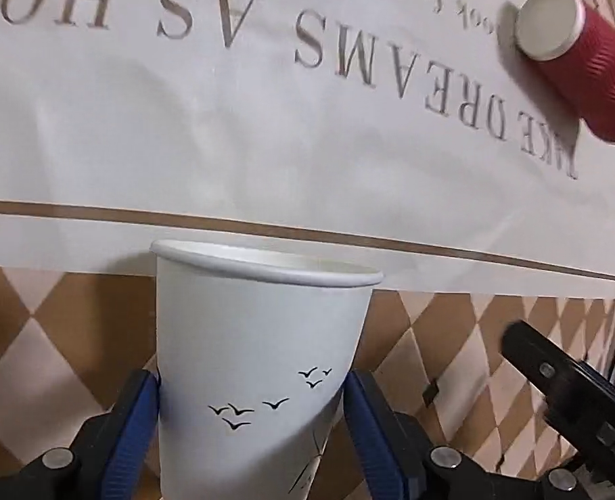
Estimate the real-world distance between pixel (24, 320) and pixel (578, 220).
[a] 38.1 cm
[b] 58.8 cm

[a]

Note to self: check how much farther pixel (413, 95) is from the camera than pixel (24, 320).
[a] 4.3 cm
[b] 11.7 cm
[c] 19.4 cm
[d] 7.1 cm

[d]

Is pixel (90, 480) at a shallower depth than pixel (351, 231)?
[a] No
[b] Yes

[b]

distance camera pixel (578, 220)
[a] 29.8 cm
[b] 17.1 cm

[a]

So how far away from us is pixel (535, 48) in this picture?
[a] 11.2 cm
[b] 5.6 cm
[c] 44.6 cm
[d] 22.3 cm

[d]

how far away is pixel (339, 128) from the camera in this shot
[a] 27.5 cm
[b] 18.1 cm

[b]

